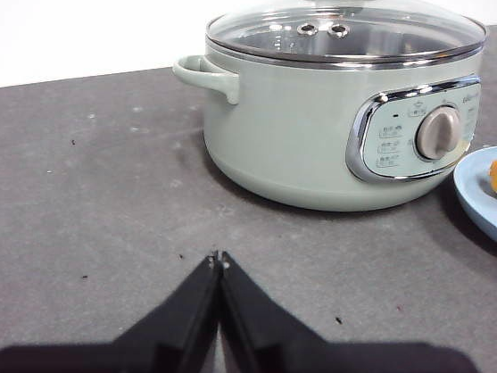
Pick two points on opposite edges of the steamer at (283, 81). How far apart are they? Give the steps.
Actual size ≈ 23.8 cm
Opposite edges: (173, 67), (478, 107)
Size in the image = √((478 - 173)² + (107 - 67)²) = 308 px
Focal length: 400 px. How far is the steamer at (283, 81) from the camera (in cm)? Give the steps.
Depth = focal length · actual size / size in the image = 400 · 23.8 / 308 = 30.9 cm
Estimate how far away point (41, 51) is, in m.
0.701
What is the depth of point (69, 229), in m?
0.350
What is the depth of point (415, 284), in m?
0.286
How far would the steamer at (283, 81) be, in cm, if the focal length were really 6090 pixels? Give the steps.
Depth = focal length · actual size / size in the image = 6090 · 23.8 / 308 = 470.6 cm
